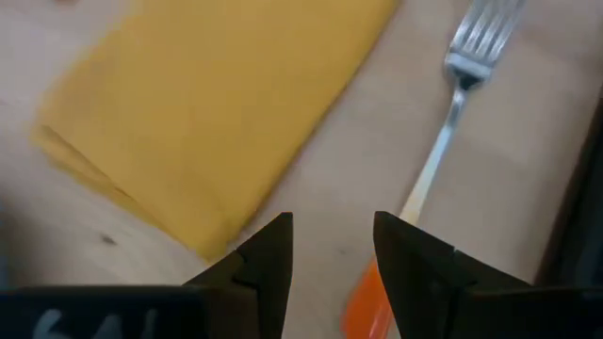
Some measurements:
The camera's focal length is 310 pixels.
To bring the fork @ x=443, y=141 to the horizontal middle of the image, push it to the left.
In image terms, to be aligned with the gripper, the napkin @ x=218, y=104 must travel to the right.
